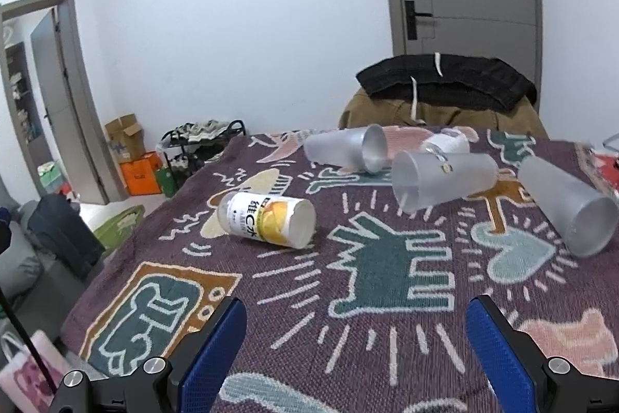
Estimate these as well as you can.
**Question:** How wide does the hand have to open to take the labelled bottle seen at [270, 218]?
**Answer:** 5.9 centimeters

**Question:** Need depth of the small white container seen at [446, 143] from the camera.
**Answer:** 49.9 centimeters

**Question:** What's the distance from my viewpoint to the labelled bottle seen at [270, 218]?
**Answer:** 37.8 centimeters

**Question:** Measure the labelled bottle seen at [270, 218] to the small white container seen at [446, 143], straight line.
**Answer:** 30.4 centimeters

